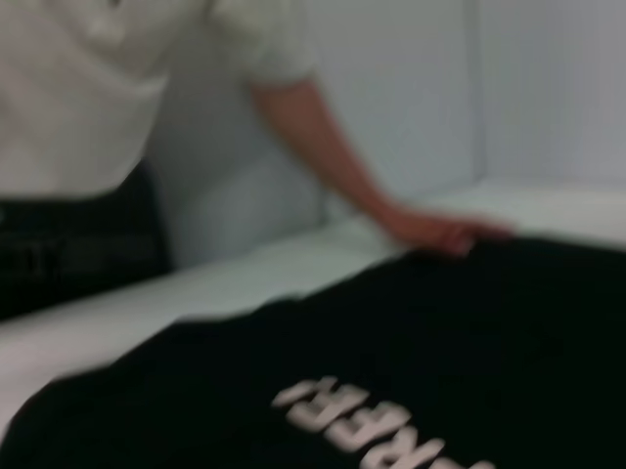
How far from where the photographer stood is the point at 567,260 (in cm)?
69.1

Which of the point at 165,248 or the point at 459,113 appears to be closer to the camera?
the point at 165,248

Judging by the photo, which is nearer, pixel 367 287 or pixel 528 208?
pixel 367 287

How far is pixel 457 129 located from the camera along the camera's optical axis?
3.795 feet

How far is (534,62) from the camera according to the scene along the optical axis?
1.06m

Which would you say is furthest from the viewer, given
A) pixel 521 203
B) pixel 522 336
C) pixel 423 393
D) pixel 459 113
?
pixel 459 113

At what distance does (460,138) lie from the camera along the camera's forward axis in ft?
3.82

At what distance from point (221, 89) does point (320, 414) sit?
1.953 ft

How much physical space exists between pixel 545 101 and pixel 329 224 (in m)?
0.45

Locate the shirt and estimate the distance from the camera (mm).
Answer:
[440, 333], 536 mm

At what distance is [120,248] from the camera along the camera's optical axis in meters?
0.81

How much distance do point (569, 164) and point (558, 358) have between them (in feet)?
2.25

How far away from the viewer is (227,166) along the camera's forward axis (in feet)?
2.99

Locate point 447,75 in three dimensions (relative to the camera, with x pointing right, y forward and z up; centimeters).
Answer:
(24.2, 112.1, 30.1)

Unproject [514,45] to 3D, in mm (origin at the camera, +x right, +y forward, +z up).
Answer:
(352, 1080, 344)

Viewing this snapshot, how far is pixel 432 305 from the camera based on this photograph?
60.2 cm

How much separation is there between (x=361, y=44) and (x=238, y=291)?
0.51 meters

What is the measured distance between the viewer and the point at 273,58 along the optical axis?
662 millimetres
